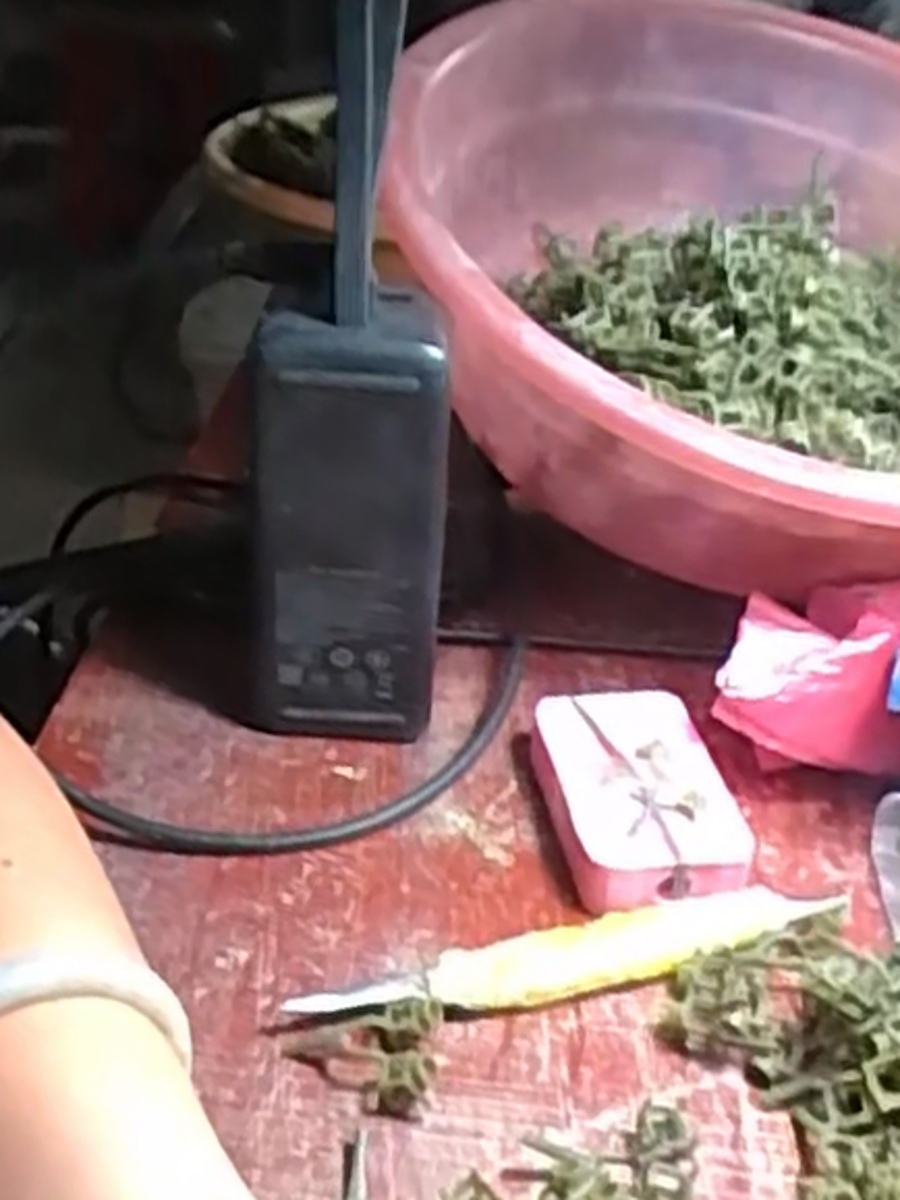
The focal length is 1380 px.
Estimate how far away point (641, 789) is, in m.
0.379
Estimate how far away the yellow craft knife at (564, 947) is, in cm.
34.5
